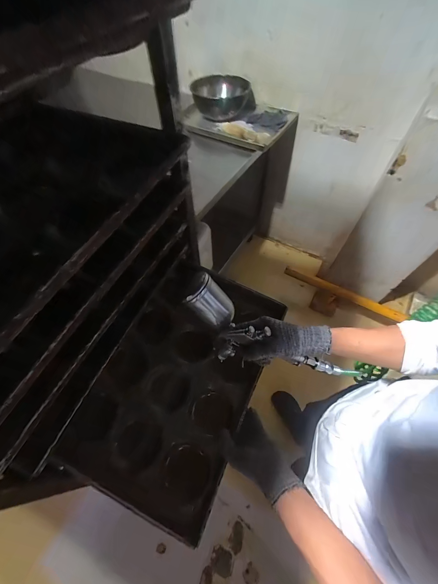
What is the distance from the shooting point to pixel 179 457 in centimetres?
50.6

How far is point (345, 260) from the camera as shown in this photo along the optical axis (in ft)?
4.376

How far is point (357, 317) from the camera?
5.121 ft

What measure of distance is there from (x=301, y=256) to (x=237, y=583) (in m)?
1.811

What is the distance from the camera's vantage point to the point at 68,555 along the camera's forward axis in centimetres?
106.7

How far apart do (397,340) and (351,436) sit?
169 millimetres

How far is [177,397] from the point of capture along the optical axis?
563 millimetres

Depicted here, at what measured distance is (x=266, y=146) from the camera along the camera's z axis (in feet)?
3.556

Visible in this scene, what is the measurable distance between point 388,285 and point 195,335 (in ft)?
4.119

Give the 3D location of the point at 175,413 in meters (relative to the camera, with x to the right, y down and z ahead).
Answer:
(-0.099, 0.274, 0.548)

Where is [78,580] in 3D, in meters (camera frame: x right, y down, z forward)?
(-0.596, 1.226, 1.030)

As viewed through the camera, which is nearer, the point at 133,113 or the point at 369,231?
the point at 133,113

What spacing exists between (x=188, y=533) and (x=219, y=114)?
5.149 feet

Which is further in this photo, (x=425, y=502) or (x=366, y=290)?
(x=366, y=290)

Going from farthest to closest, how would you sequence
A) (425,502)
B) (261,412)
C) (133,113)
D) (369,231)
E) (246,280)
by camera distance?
(246,280) > (261,412) > (369,231) > (133,113) > (425,502)

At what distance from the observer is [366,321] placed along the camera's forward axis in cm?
156.1

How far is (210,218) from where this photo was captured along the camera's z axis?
2359 mm

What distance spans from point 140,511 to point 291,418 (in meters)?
1.021

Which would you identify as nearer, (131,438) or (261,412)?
(131,438)

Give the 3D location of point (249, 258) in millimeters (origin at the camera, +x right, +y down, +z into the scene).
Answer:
(240, -263, 1889)

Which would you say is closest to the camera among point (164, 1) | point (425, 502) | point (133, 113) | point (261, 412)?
point (425, 502)

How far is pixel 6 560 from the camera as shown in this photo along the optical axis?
102.9 cm

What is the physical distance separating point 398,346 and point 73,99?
123.4 cm
